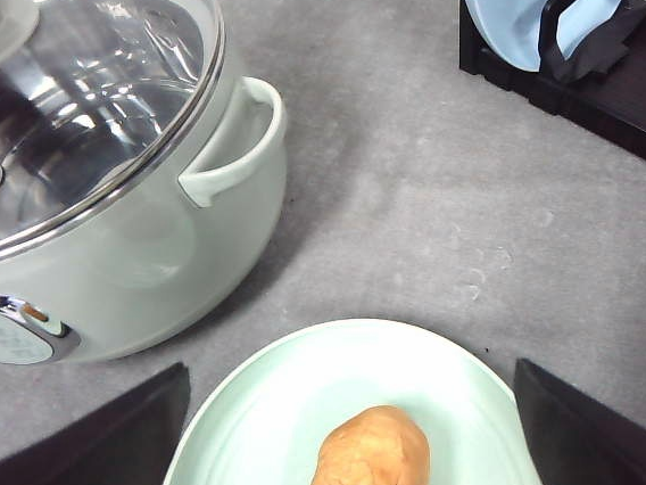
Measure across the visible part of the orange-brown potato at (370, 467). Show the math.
True span ≈ 5.4 cm
Opposite edges: (316, 467), (429, 467)
Span in pixels = 429 − 316 = 113 px
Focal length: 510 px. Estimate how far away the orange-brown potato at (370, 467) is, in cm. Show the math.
Depth = focal length × true span / span in pixels = 510 × 5.4 / 113 = 24.4 cm
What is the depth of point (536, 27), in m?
0.372
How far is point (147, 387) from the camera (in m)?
0.110
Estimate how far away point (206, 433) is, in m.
0.286
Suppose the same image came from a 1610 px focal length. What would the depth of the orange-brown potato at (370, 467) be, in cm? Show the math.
Depth = focal length × true span / span in pixels = 1610 × 5.4 / 113 = 76.9 cm
